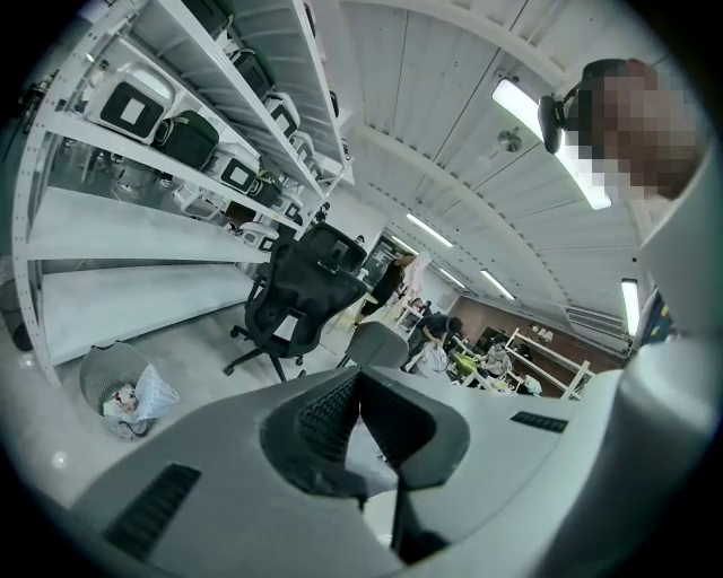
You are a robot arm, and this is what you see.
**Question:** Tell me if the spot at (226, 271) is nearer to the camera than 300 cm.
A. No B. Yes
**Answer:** B

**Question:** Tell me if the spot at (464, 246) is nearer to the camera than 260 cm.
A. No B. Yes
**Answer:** A

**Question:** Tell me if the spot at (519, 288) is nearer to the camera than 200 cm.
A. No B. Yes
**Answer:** A

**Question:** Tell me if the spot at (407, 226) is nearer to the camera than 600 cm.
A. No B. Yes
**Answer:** B

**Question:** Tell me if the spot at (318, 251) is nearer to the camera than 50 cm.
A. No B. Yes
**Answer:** A

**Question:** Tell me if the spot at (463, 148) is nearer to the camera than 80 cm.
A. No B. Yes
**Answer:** A

